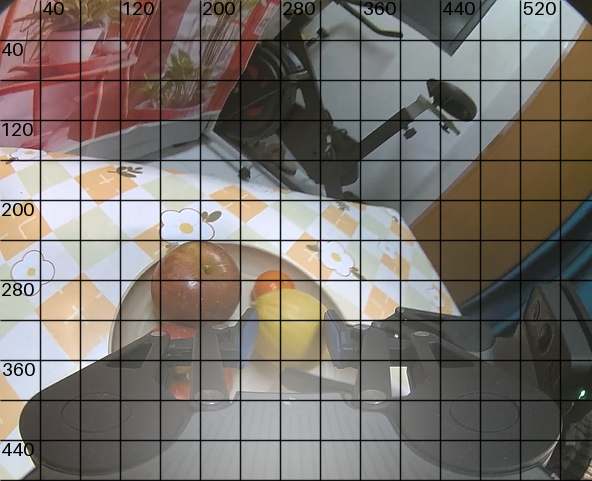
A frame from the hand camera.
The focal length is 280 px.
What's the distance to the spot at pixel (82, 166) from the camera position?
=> About 23.1 cm.
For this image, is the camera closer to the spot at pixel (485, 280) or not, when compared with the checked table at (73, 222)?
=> Nope.
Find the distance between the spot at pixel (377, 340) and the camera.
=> About 9.2 cm.
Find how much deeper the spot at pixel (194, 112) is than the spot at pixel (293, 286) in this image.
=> About 69.1 cm.
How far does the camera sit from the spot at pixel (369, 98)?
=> About 110.4 cm.
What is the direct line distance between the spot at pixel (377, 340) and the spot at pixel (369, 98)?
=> About 129.1 cm.
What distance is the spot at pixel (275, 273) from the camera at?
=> About 23.1 cm.
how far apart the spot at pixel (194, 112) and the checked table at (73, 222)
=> About 91.1 cm.
